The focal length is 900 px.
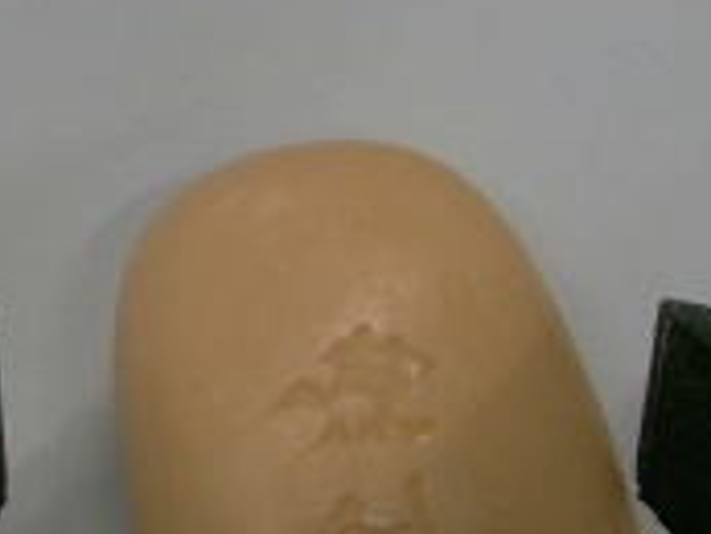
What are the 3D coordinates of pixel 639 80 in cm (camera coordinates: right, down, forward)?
(4.5, -3.0, 15.4)

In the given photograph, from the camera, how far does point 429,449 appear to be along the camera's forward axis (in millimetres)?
101

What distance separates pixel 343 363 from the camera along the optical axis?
10.5 cm

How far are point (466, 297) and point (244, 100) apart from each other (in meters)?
0.056

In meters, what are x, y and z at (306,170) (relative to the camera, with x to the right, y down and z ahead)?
(-0.007, -0.013, 0.118)

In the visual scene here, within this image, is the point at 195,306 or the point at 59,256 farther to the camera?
the point at 59,256

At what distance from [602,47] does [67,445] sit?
107 mm

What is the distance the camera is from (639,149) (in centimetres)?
14.9

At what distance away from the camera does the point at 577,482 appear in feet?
0.345

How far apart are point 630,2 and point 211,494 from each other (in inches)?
4.39

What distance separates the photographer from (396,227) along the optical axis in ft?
0.372

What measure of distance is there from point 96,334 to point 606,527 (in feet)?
0.237

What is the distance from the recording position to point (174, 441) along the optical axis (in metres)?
0.103

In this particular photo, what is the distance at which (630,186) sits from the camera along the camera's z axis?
146 mm

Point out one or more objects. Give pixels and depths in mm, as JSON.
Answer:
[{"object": "peach-coloured soap bar", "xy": [384, 466], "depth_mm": 100}]

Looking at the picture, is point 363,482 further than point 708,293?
No

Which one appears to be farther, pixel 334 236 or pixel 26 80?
pixel 26 80

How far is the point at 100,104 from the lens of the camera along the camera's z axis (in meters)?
0.141
